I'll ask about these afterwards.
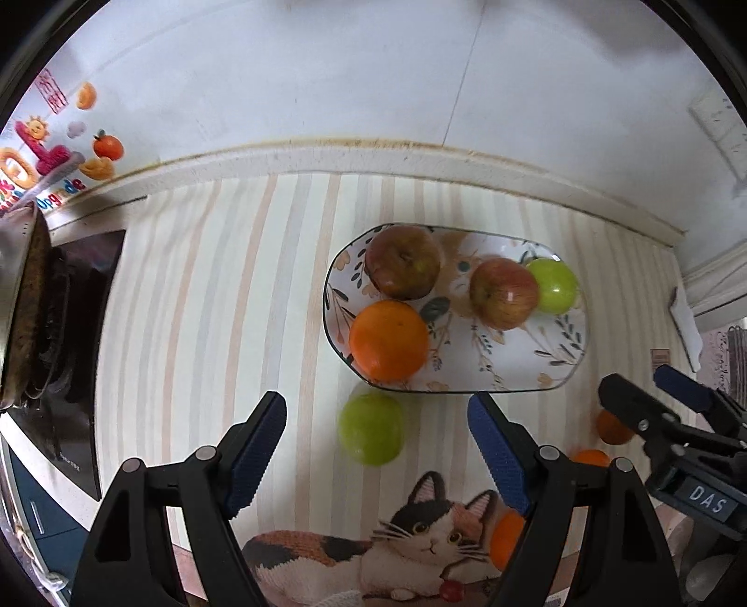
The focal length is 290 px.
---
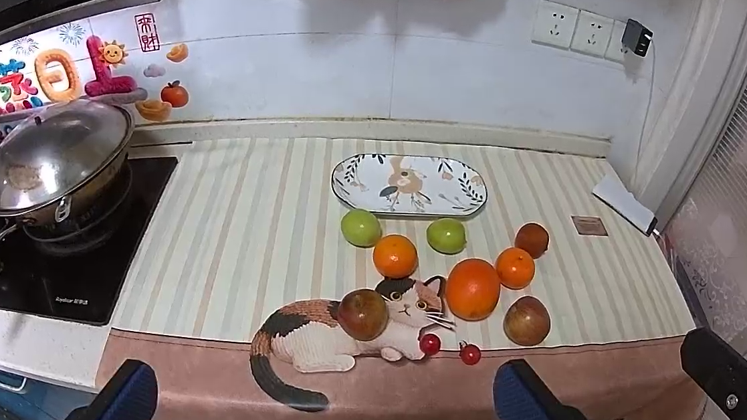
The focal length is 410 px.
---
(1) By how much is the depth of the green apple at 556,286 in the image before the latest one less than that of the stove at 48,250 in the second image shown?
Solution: 39.8 centimeters
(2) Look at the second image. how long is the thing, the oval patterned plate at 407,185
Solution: 28.7 centimeters
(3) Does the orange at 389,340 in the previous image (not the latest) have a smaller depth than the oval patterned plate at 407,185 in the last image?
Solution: Yes
